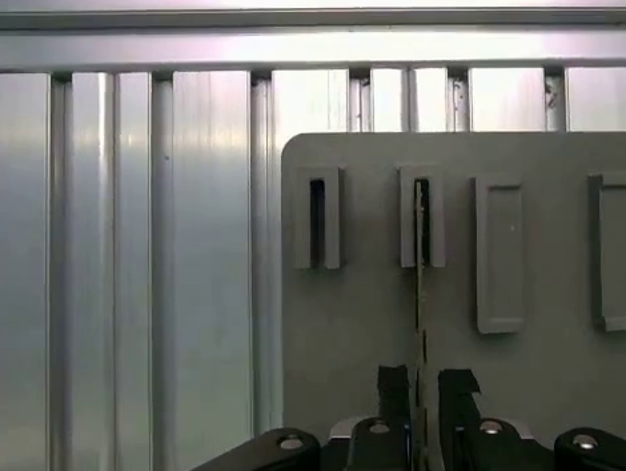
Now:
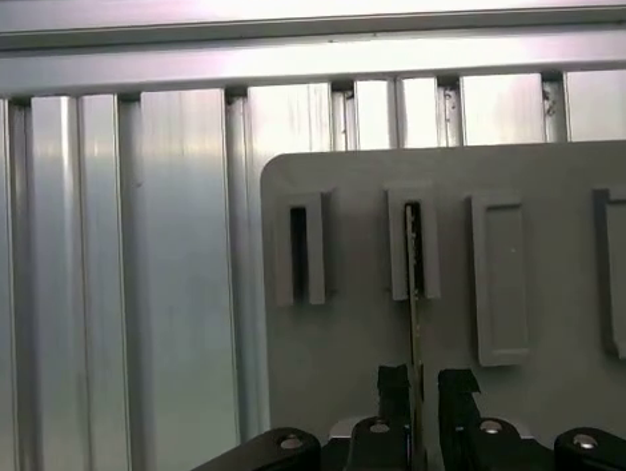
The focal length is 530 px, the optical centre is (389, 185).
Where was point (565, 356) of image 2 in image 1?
[557, 329]
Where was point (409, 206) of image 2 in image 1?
[419, 182]
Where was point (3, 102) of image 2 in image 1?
[46, 76]
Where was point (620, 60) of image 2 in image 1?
[617, 59]
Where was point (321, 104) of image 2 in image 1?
[340, 89]
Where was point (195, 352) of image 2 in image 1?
[215, 314]
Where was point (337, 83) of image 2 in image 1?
[355, 70]
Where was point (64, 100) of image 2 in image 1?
[102, 77]
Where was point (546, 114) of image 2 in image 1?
[548, 106]
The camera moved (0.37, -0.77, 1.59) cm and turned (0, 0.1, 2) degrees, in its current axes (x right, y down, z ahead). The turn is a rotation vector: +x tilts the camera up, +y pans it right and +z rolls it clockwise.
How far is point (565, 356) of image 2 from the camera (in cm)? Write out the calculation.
In image 1: (557, 329)
Lens distortion: small
Without the rotation = (557, 329) rotated by (0, -0.1, -2) degrees = (561, 323)
Disparity in y = 323 - 356 = -33 px
Pixels from centre = 323 - 185 = 138 px
Depth = (focal length × move down - pixels from centre × move ahead) / disparity = (530 × (-0.77) - 138 × 1.59) / (-33) = (-408.1 - 219.42) / (-33) = -627.52 / (-33) = 19.0 cm
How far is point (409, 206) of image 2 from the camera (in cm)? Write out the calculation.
In image 1: (419, 182)
Lens distortion: small
Without the rotation = (419, 182) rotated by (0, -0.1, -2) degrees = (418, 181)
Disparity in y = 181 - 206 = -25 px
Pixels from centre = 181 - 185 = -4 px
Depth = (focal length × move down - pixels from centre × move ahead) / disparity = (530 × (-0.77) - (-4) × 1.59) / (-25) = (-408.1 - (-6.36)) / (-25) = -401.74 / (-25) = 16.1 cm
